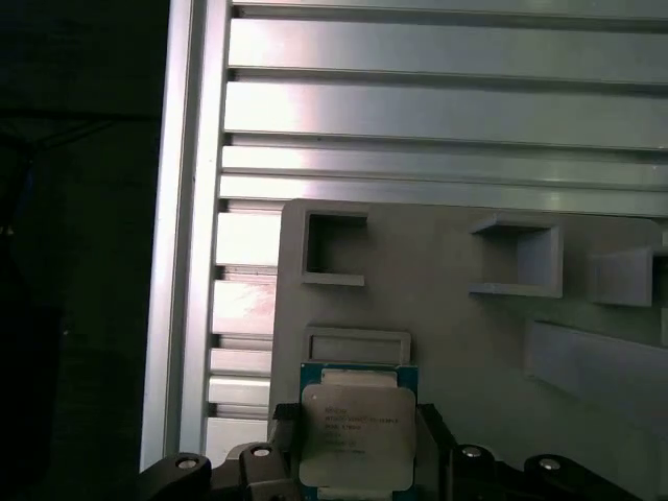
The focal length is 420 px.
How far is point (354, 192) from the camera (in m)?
0.244
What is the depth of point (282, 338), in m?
0.233
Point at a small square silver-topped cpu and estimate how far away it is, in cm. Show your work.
Position in the image: (360, 427)
Edges: (307, 436), (414, 439)
Span in pixels = sqrt((414 - 307)^2 + (439 - 436)^2) = 107 px
Physical span: about 3.9 cm
Distance from the camera = focal length * physical span / span in pixels = 420 * 3.9 / 107 = 15.3 cm
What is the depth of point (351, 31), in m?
0.249
